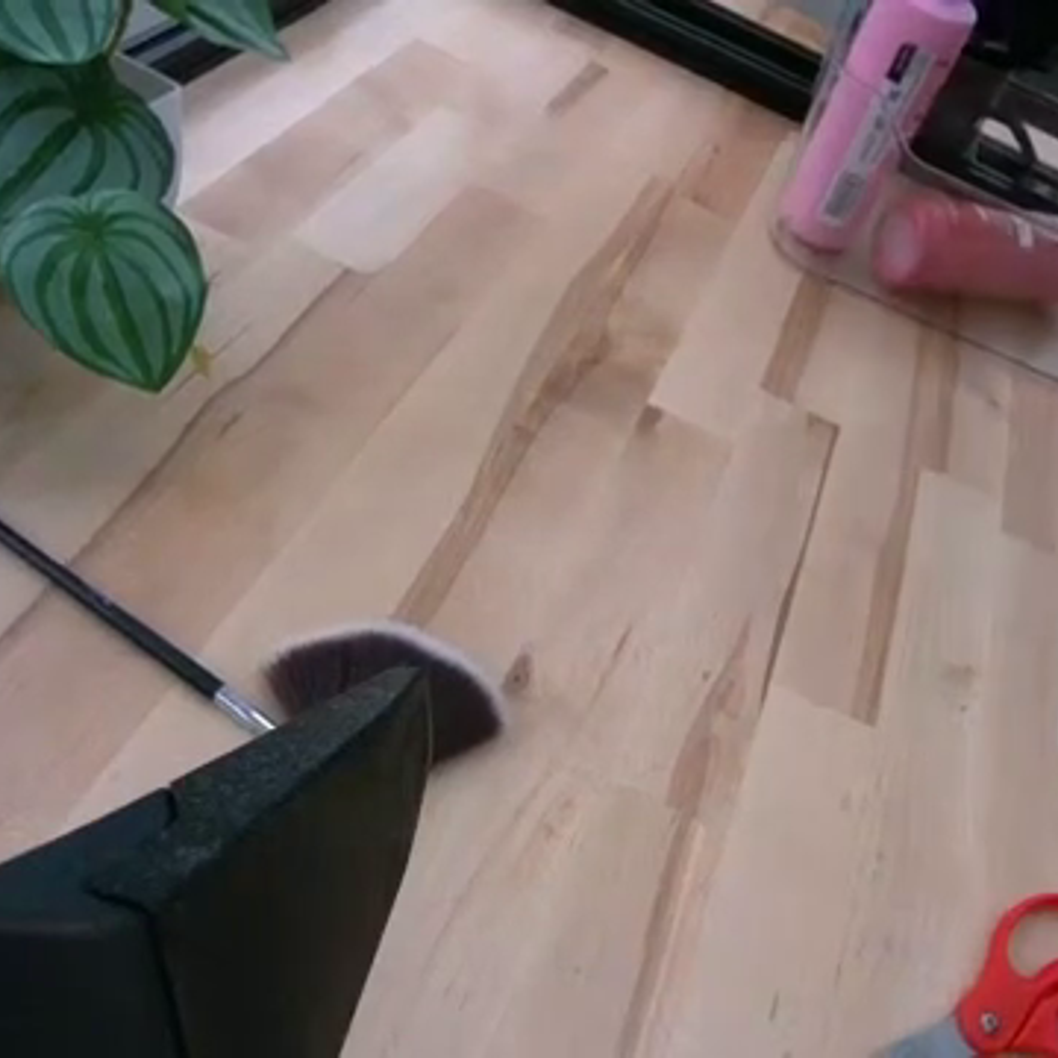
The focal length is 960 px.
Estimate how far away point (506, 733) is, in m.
0.308
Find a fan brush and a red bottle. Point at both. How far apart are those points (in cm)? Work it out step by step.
Fan brush: at (456, 706), depth ≈ 29.5 cm
Red bottle: at (983, 251), depth ≈ 52.7 cm
Gap across the image ≈ 32.1 cm
Depth gap = 52.7 - 29.5 = 23.2 cm
Total distance = √(gap across the image² + depth gap²) = √(32.1² + 23.2²) = 39.6 cm
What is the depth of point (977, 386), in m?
0.512
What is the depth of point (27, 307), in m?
0.267
